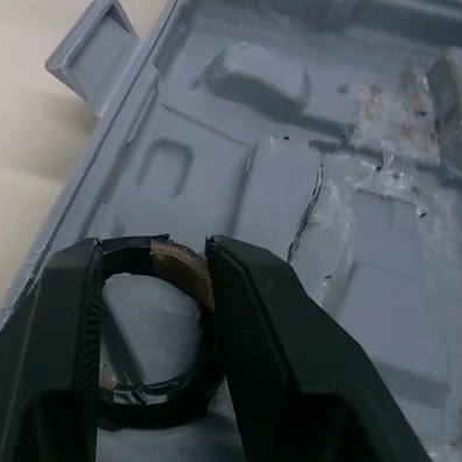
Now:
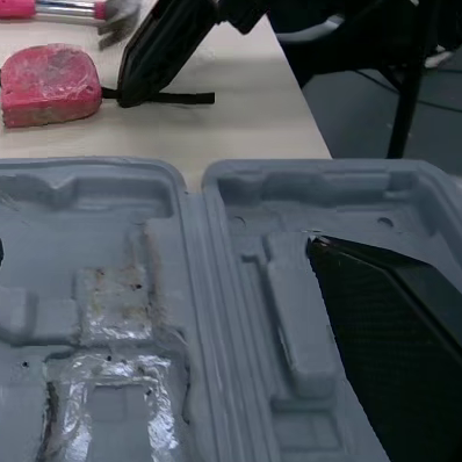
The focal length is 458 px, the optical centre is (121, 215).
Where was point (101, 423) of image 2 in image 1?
[364, 221]
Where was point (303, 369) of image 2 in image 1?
out of view
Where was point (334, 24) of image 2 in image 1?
out of view
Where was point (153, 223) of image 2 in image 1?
[458, 52]
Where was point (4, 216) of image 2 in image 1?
[261, 24]
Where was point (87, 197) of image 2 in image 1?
[362, 27]
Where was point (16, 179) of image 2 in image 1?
out of view
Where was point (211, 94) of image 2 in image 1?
out of view
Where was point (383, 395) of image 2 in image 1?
on the gripper
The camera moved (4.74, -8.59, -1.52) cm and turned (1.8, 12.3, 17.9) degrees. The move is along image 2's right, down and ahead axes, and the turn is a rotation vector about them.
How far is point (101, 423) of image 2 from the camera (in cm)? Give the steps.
Same point in image 1: (364, 221)
Lens distortion: small
With the camera's turn undone = (364, 221) rotated by (-1.8, -12.3, -17.9) degrees = (244, 180)
Shift in y = 180 - 423 = -243 px
Pixels from centre = 180 - 215 = -35 px
Depth = (focal length * move down - pixels from centre * move ahead) / shift = (458 * (-8.59) - (-35) * (-1.52)) / (-243) = (-3934.22 - 53.2) / (-243) = -3987.42 / (-243) = 16.4 cm
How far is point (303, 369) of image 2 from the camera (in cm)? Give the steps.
Same point in image 1: out of view, so can't triangulate
Depth by eye ~ 16.3 cm
